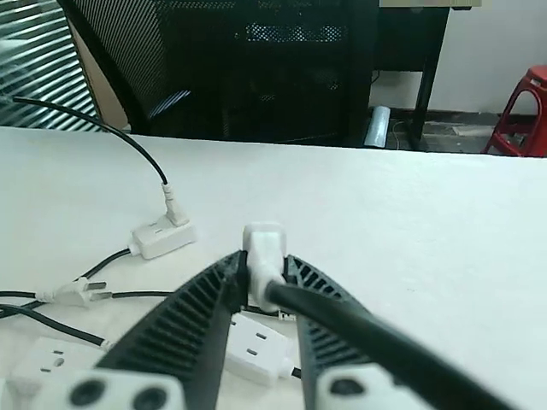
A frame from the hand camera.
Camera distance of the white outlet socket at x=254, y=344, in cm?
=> Its depth is about 24.0 cm.
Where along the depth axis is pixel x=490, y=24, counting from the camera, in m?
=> Maybe 1.740 m.
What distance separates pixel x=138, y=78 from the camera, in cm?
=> I'd say 63.9 cm.
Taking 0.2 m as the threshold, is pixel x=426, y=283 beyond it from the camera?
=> Yep
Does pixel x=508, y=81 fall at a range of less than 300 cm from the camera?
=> Yep
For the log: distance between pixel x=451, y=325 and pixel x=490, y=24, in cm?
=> 190.8 cm
